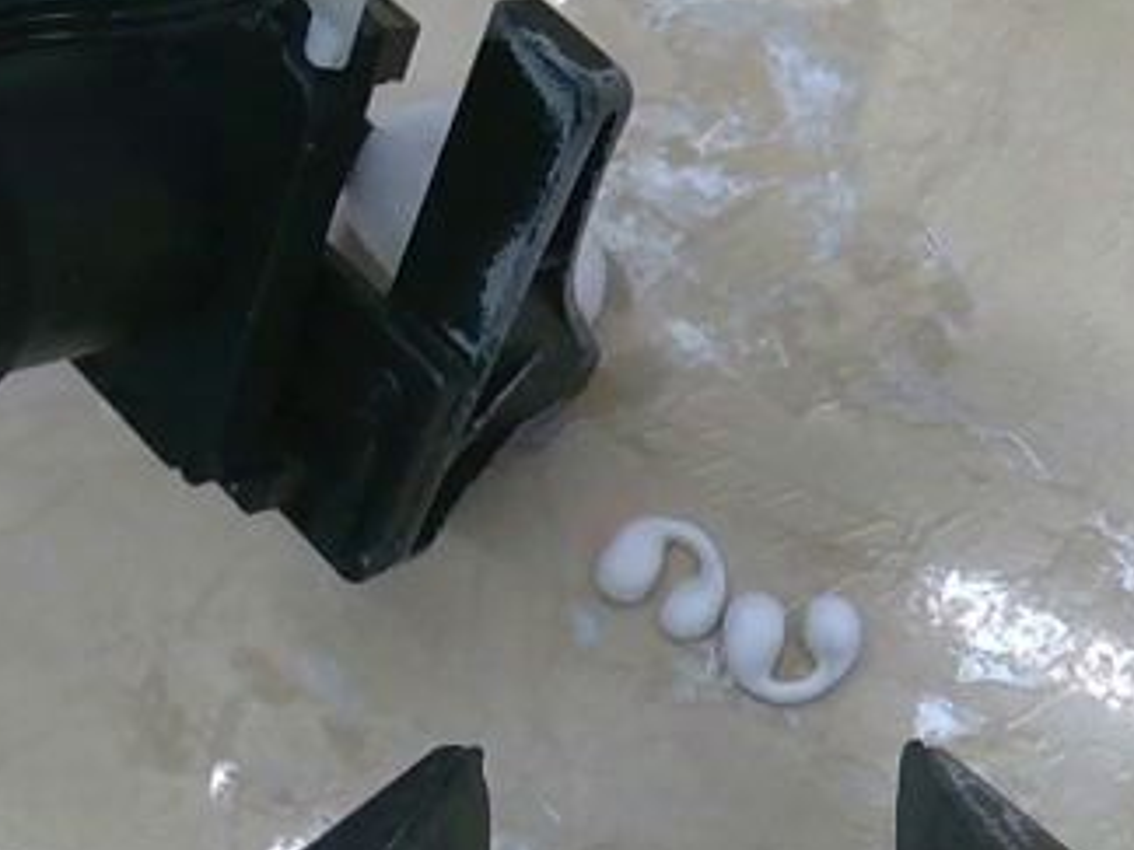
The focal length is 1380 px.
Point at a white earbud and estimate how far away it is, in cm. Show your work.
Location: (754, 624)
Edge pixels: (726, 648), (859, 648)
Size in pixels = 859 - 726 = 133 px
Real size ~ 2.6 cm
Depth = focal length * real size / size in pixels = 1380 * 2.6 / 133 = 27.0 cm
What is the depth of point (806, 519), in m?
0.290
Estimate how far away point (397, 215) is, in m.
0.220
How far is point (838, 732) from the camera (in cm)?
28.1
